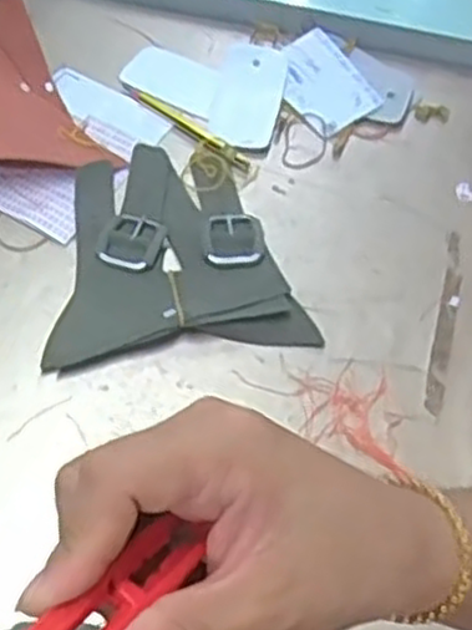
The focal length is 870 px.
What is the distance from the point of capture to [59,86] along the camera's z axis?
68.5 centimetres

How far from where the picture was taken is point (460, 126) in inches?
27.81

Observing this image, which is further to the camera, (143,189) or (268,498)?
(143,189)

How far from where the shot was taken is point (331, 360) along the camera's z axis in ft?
1.893

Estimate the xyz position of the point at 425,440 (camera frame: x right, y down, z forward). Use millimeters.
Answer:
(115, 77, 551)

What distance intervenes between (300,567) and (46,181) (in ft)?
1.485

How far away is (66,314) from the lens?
57.9 centimetres

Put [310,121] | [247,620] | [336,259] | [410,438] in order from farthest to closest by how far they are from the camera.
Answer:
[310,121]
[336,259]
[410,438]
[247,620]

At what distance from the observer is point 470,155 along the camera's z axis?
69.1 centimetres

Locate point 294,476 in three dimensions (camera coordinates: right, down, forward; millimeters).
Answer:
(16, 44, 240)

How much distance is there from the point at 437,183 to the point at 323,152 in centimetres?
8.8

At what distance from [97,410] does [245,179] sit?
8.55 inches

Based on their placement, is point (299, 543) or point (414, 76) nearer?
point (299, 543)

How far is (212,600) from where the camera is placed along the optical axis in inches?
8.84

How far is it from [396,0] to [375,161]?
0.566m

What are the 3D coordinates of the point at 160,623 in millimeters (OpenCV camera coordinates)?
(-19, 77, 215)

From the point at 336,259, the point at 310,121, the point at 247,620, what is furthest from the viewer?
the point at 310,121

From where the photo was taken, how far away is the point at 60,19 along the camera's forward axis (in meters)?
0.740

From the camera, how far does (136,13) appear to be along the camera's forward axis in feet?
2.440

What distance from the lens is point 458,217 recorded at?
2.135 ft

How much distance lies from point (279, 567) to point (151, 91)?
0.527 metres

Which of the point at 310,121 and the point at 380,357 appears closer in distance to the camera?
the point at 380,357

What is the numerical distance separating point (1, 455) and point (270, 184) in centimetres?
28.3
